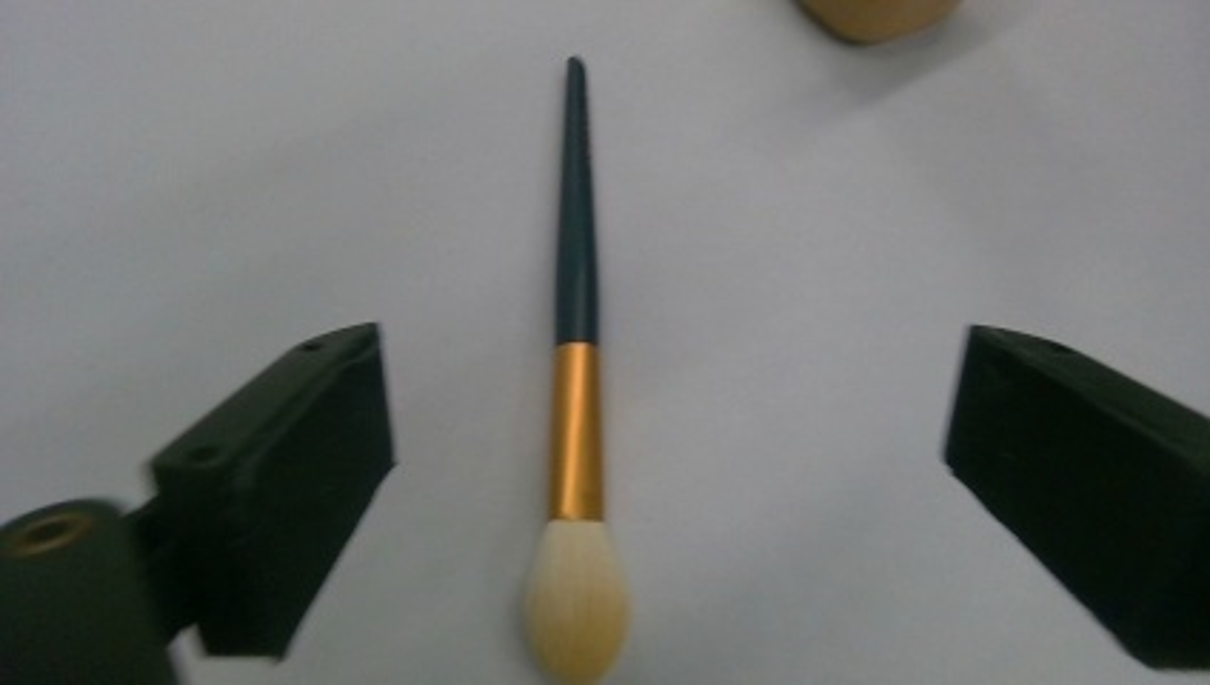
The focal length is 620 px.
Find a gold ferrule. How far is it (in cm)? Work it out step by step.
Pixel: (577, 475)
Endpoints: (576, 343), (576, 518)
Size in the image = 518 − 343 = 175 px
Actual size ≈ 4.5 cm
Distance = focal length × actual size / size in the image = 620 × 4.5 / 175 = 15.9 cm
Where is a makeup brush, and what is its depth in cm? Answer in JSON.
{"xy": [577, 606], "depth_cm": 14.0}
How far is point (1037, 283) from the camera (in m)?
0.21
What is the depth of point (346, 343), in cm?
8.8
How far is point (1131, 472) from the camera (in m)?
0.07
